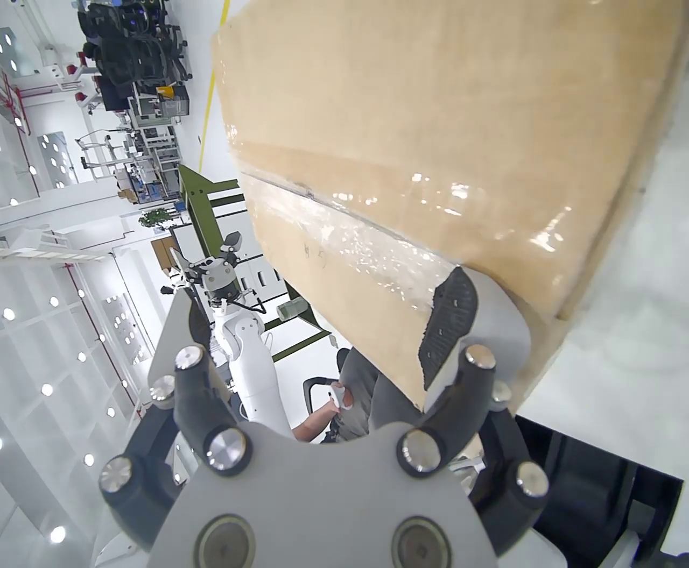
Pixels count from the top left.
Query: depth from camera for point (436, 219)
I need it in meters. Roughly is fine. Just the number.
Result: 0.10
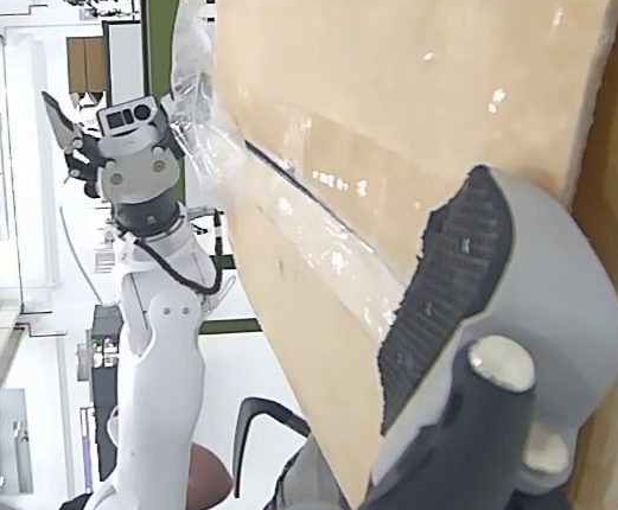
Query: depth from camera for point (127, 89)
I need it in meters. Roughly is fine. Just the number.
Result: 1.79
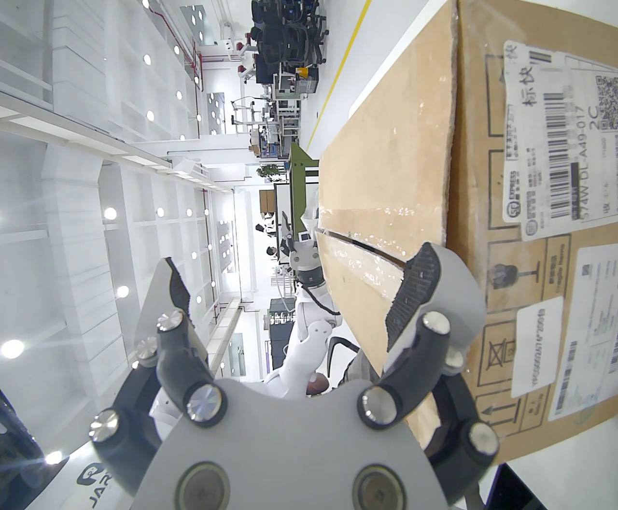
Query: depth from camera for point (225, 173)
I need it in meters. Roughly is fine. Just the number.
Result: 6.74
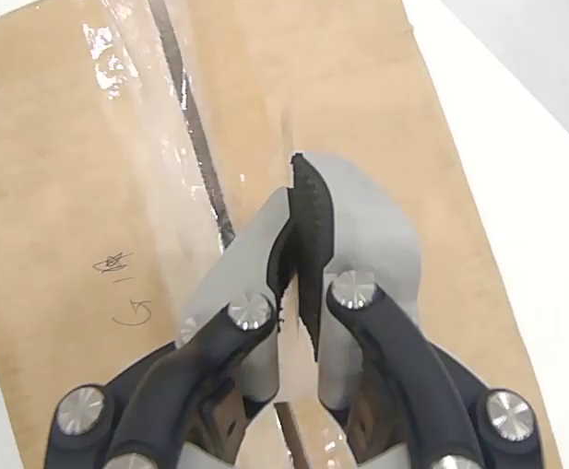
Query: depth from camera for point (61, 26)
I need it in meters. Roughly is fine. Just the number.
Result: 0.21
